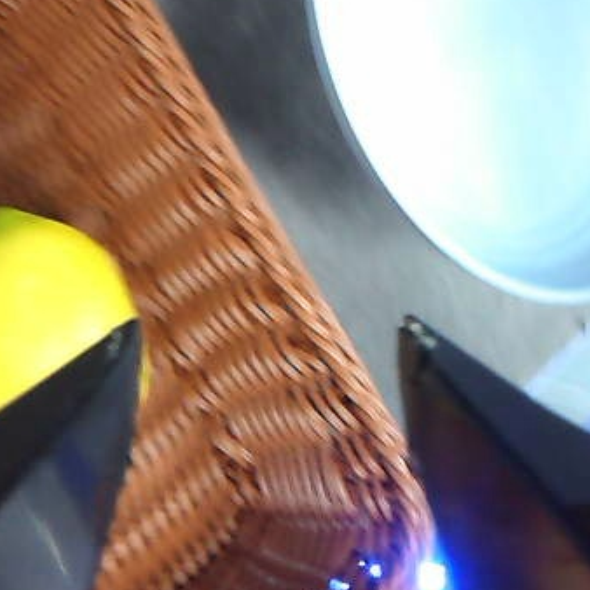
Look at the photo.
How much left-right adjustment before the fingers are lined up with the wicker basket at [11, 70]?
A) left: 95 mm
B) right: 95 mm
A) left: 95 mm
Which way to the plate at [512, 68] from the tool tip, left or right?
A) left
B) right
B) right
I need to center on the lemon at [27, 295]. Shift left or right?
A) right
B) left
B) left
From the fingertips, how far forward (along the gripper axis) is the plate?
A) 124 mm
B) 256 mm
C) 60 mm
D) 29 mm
B) 256 mm
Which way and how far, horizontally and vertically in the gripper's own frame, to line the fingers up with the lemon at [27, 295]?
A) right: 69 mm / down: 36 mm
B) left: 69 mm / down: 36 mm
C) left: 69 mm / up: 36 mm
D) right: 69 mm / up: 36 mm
B) left: 69 mm / down: 36 mm
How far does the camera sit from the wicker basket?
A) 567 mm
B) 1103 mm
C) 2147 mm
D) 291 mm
D) 291 mm
